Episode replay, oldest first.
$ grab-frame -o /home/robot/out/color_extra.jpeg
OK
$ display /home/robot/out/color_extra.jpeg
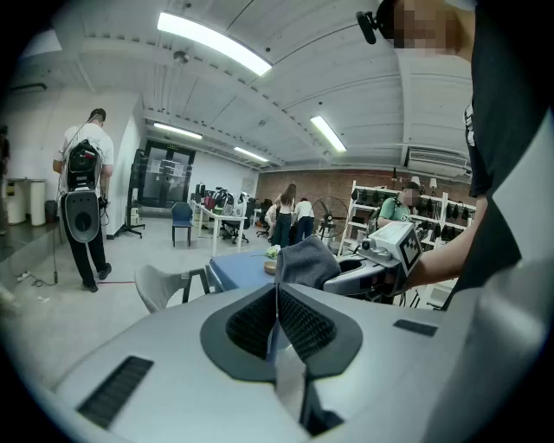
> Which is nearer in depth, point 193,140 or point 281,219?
Point 281,219.
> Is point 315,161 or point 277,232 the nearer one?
Point 277,232.
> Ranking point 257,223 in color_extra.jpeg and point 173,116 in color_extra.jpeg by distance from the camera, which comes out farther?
Point 257,223 in color_extra.jpeg.
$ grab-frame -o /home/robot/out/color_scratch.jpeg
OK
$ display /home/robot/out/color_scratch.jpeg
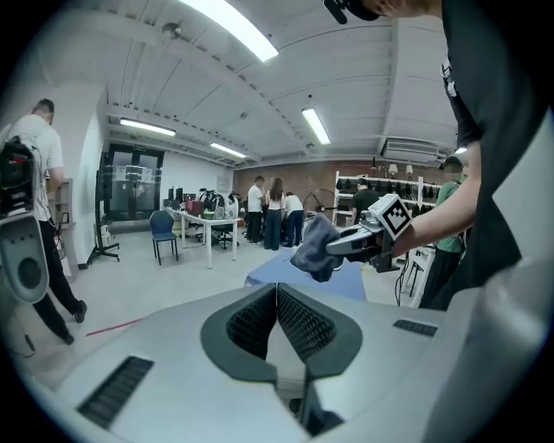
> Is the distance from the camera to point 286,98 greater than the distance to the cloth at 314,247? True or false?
True.
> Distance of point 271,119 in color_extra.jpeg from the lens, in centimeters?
252 cm.
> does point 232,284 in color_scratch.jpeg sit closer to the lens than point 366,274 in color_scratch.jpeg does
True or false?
True.
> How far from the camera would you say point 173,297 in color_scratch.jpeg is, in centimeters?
113 cm.
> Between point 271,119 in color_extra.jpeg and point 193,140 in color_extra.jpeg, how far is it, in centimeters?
304 cm.
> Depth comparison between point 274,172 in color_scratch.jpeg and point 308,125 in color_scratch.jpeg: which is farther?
Point 274,172 in color_scratch.jpeg.
